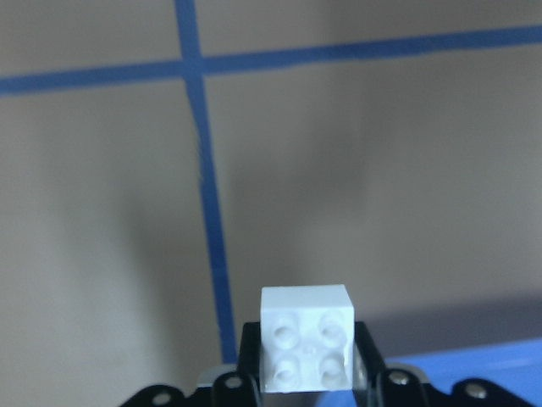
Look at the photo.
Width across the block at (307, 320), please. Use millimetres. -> Close to 32 millimetres.
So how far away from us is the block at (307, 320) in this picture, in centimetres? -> Roughly 13.7 centimetres from the viewpoint.
